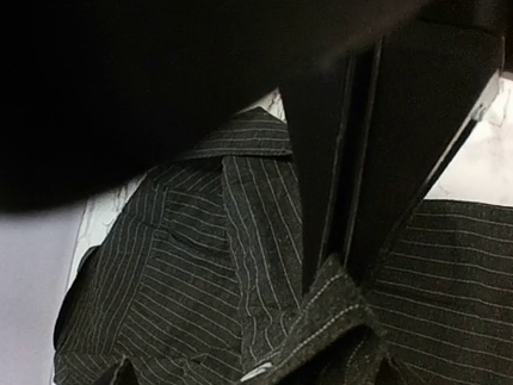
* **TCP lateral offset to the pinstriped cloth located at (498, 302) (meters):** 0.169 right
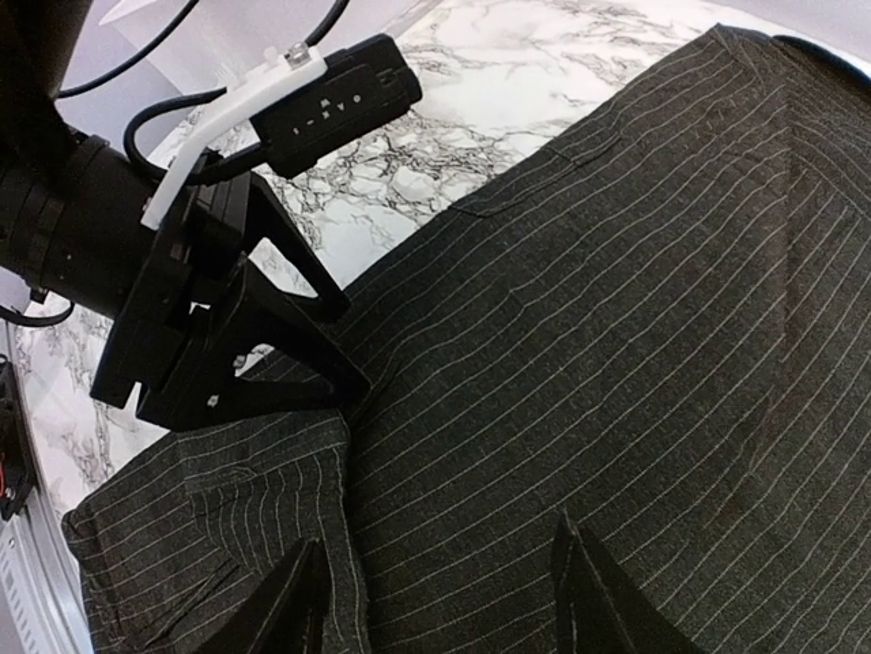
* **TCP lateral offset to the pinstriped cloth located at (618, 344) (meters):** 0.084 right
